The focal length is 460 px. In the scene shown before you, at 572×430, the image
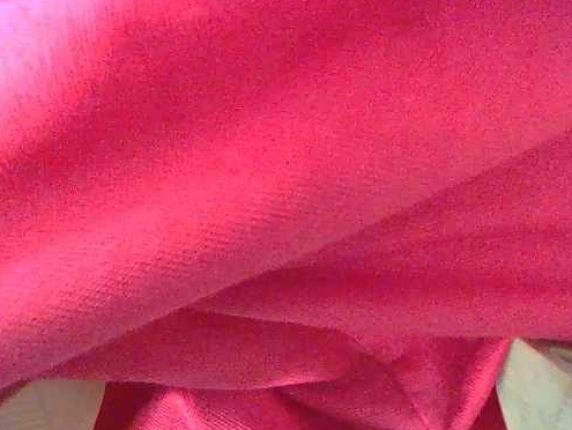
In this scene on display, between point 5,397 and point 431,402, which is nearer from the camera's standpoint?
point 5,397

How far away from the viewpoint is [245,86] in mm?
61

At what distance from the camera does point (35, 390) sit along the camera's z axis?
0.075 metres

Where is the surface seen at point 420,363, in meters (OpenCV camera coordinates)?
(0.027, 0.030, 0.091)

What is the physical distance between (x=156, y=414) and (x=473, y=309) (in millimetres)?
70

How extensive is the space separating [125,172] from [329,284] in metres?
0.036

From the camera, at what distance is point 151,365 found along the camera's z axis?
0.252 ft

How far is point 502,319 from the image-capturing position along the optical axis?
0.077 m

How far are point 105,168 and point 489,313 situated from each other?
0.065 meters

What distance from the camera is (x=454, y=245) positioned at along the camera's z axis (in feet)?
0.242

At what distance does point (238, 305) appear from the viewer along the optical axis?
74mm

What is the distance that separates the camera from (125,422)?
10.4cm

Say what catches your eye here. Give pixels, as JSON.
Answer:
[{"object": "red t-shirt", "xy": [299, 149]}]

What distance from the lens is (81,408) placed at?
9.0cm

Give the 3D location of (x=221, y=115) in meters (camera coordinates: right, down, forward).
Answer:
(-0.009, -0.014, 0.061)

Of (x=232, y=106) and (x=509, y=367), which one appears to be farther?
(x=509, y=367)

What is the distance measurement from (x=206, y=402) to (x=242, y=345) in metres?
0.023

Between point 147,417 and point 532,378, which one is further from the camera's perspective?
point 147,417
